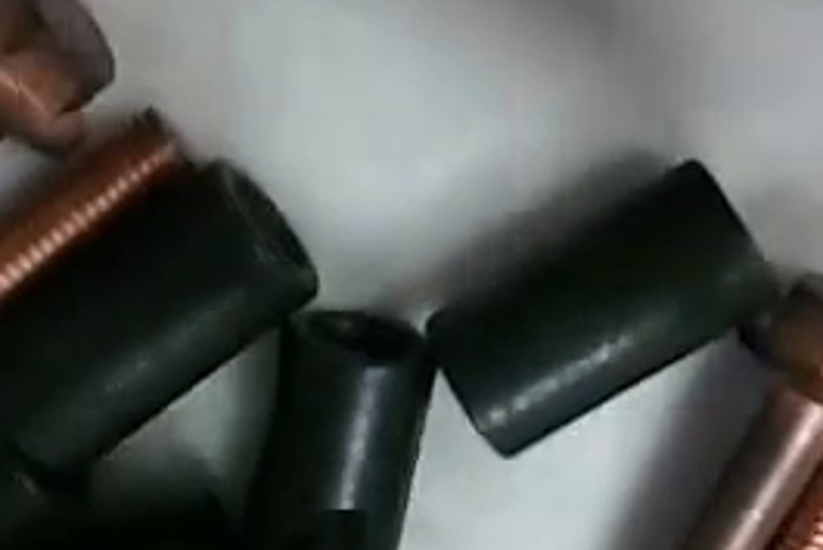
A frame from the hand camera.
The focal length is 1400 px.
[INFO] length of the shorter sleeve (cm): 3
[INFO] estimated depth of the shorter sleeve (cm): 14
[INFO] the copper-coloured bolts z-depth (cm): 15
